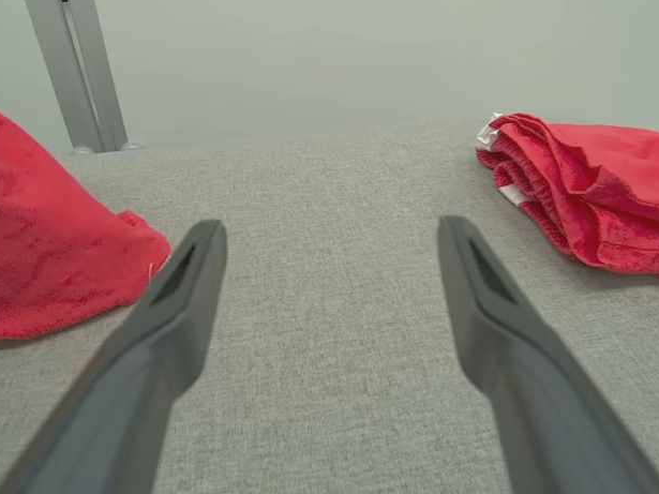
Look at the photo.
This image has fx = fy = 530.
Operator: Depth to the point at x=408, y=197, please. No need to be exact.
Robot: 35 cm
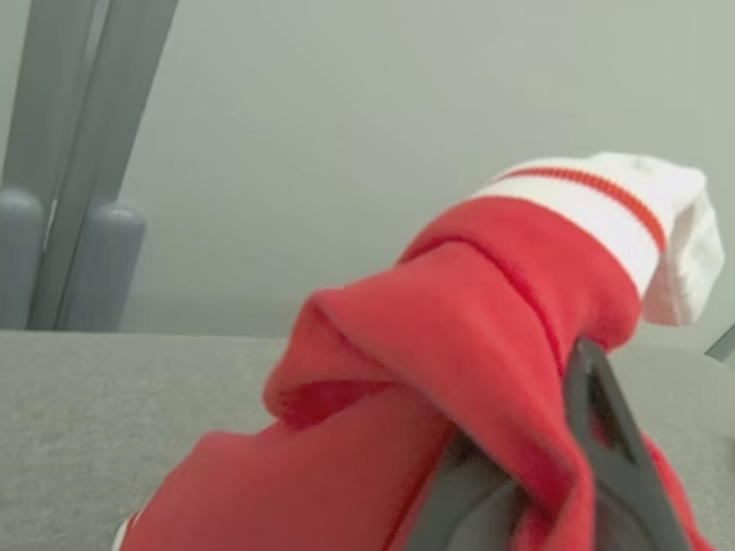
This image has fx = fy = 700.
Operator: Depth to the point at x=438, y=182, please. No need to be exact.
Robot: 67 cm
